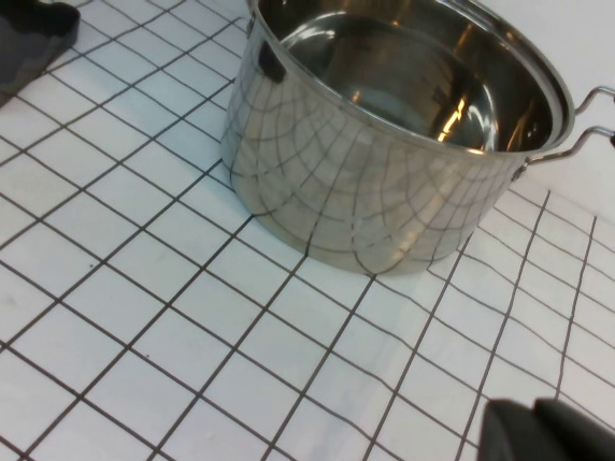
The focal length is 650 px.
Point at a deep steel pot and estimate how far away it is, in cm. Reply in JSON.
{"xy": [378, 161], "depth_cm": 38.3}
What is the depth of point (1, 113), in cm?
46.0
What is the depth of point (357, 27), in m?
0.525
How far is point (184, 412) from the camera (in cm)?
35.9
